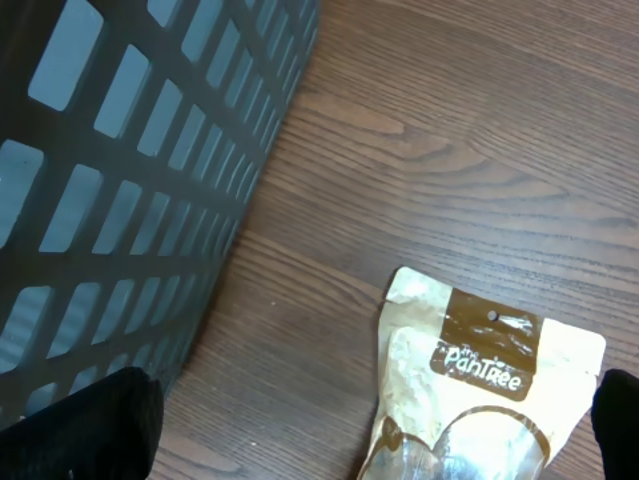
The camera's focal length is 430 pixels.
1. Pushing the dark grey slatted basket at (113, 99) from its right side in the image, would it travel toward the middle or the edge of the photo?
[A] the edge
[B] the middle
[A] the edge
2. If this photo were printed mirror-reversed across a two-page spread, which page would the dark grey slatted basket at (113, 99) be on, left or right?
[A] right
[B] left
[A] right
